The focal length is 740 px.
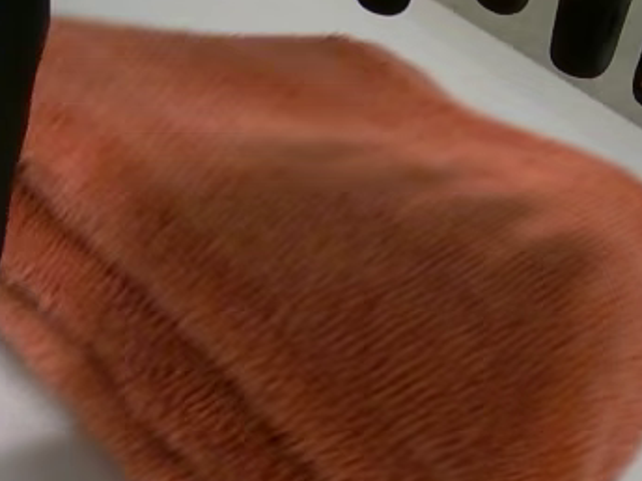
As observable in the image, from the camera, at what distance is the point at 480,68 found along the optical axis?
62.2cm

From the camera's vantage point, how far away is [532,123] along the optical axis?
525 mm

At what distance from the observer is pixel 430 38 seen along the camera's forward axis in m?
0.646

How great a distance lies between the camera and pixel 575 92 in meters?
0.709

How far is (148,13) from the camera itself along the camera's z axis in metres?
0.408

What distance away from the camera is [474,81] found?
1.868ft

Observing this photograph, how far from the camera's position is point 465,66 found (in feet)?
1.984

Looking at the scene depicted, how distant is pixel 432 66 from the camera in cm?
55.7
